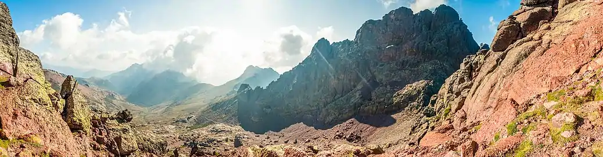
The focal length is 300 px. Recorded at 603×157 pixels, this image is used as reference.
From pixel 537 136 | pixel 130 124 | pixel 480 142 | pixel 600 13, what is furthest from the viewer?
pixel 130 124

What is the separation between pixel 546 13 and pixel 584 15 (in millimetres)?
13763

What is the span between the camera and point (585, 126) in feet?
53.9

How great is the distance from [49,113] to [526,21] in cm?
6248

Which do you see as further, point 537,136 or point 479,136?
point 479,136

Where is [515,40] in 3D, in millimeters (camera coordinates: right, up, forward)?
(30529, 5344, 42469)

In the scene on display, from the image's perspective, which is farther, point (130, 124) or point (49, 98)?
point (130, 124)

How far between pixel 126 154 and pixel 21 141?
26.6 m

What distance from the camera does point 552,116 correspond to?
62.6ft

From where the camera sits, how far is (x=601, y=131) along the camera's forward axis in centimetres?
1548

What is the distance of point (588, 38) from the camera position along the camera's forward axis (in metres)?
24.5

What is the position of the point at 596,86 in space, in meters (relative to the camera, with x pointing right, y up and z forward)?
(18.84, -0.54, 19.03)

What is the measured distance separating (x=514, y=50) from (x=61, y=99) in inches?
2239

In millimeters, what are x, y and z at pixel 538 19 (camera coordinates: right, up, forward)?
(34092, 8471, 42781)

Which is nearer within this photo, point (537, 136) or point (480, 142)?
point (537, 136)

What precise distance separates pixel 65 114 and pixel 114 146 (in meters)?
9.34

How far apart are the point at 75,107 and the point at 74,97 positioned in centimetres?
291

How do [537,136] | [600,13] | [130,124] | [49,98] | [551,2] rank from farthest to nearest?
[130,124]
[551,2]
[49,98]
[600,13]
[537,136]

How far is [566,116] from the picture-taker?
1772 centimetres

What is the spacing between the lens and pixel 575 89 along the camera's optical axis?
67.1 ft

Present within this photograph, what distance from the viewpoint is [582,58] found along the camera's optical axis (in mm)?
23547

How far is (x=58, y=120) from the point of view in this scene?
32.8 metres

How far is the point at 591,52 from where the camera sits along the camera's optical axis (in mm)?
23234
